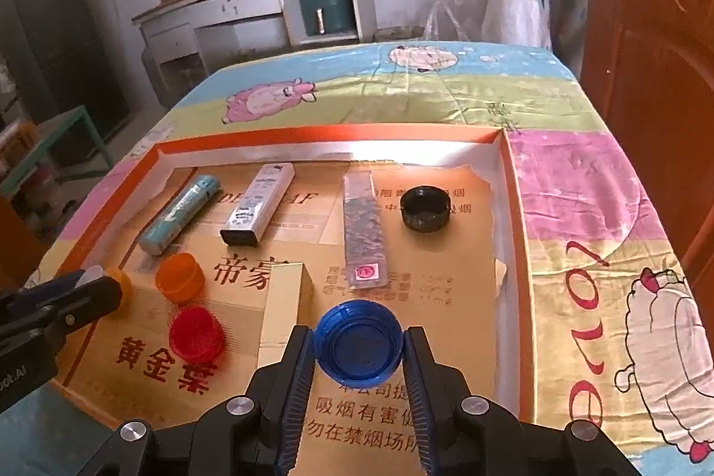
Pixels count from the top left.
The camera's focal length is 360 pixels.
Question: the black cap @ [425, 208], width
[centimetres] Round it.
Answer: ~3 cm.

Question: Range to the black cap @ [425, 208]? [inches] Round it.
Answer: ~8 in.

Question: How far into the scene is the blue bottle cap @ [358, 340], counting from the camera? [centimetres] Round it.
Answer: ~12 cm.

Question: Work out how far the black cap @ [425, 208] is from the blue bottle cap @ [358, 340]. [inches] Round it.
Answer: ~4 in.

